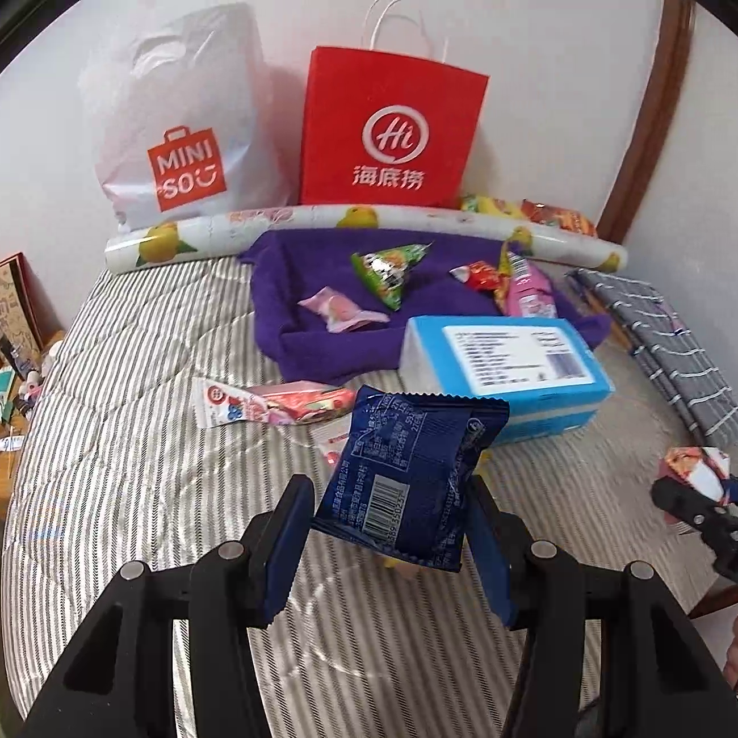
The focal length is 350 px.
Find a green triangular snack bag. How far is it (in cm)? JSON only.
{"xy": [392, 272], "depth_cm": 32.1}
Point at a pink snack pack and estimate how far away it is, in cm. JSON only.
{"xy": [528, 289], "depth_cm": 31.1}
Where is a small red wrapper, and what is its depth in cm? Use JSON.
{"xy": [477, 275], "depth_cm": 38.7}
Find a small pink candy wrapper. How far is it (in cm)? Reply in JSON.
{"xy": [341, 309], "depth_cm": 28.1}
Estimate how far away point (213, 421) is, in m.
0.234
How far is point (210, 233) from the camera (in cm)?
33.8
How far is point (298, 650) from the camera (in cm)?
14.8
